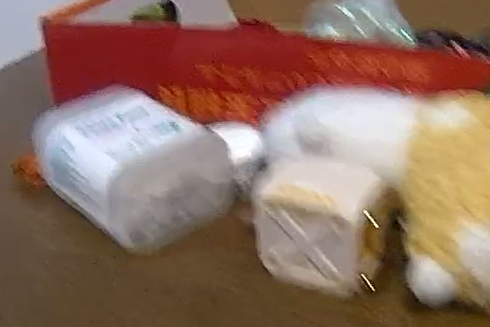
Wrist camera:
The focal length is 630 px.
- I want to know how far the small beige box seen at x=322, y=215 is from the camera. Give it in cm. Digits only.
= 23.2
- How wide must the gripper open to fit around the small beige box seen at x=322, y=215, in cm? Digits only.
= 5.1
